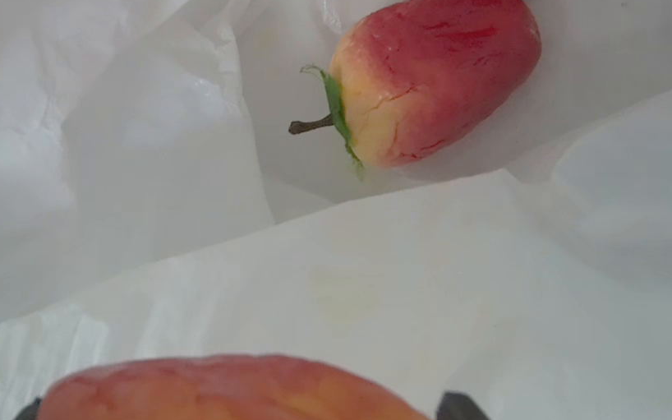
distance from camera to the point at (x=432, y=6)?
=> Approx. 21.1 centimeters
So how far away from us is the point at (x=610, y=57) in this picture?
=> Approx. 21.0 centimeters
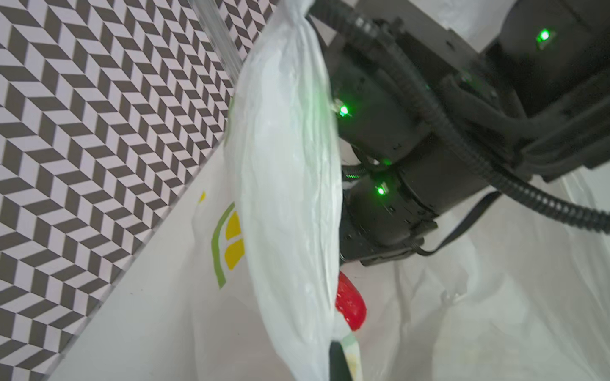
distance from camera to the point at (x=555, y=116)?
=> Approx. 11.1 centimeters
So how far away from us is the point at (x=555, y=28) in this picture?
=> Approx. 11.5 centimeters
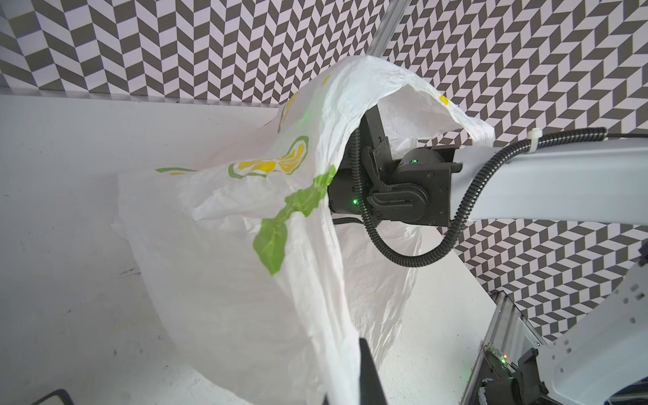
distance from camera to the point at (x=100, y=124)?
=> Approx. 32.8 centimeters
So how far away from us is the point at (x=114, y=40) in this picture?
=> Approx. 32.8 centimeters
